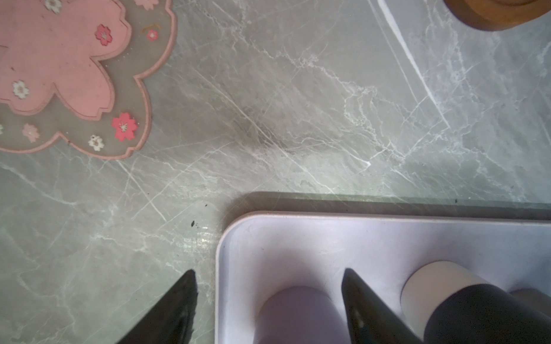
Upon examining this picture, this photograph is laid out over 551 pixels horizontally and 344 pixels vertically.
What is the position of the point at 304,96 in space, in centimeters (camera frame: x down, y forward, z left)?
(-5.2, 14.6, -2.1)

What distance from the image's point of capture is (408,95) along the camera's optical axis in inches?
6.07

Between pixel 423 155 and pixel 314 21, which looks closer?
pixel 314 21

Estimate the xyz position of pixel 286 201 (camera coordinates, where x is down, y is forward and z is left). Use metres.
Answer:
(0.022, 0.164, -0.009)

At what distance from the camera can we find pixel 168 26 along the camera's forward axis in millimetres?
128

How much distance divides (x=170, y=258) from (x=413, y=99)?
8.99 inches

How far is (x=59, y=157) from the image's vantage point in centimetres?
13.9

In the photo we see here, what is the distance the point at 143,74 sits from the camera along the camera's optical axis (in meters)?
0.131

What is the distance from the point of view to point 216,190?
15.6 centimetres

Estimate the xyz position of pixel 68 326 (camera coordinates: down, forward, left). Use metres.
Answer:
(0.126, 0.170, 0.180)

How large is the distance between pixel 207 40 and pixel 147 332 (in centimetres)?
14.8

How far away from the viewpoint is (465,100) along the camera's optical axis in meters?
0.159

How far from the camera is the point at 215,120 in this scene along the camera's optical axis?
0.144 meters

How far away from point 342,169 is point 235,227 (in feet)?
0.313

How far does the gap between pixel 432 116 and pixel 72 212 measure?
0.946 ft

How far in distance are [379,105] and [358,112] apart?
0.055 feet

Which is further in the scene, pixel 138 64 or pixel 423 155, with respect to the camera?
pixel 423 155

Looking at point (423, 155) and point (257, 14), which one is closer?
point (257, 14)

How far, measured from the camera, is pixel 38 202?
0.145m

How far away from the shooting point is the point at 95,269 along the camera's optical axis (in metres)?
0.161

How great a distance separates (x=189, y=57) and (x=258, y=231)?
13.1 cm
